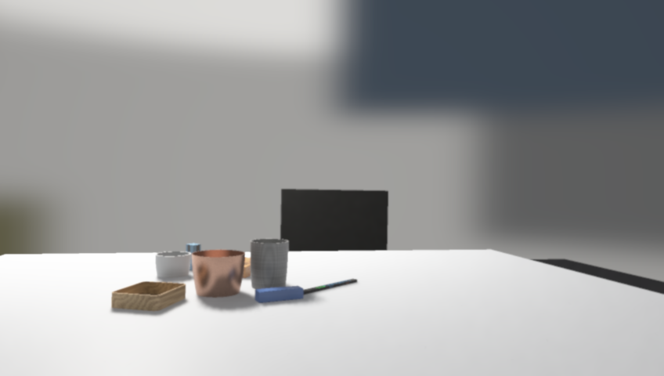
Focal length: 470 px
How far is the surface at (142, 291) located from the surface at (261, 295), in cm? 24.3 cm
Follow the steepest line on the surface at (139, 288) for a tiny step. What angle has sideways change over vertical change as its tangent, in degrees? 0°
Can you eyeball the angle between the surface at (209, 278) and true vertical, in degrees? 8°
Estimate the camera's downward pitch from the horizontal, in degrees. 0°
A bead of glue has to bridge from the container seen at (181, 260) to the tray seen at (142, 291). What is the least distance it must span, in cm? 15.9 cm
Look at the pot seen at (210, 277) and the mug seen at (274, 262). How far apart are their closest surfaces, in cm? 1.9 cm
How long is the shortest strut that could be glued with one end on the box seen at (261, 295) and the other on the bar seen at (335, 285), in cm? 0.7 cm
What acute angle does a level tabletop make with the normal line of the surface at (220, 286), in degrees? 10°
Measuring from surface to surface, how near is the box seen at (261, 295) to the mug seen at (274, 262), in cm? 6.5 cm
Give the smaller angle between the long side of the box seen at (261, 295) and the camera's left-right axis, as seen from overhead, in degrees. 28°
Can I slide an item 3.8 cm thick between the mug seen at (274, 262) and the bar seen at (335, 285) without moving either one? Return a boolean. True
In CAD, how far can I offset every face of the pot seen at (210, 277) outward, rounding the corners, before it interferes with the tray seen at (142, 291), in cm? 2.2 cm
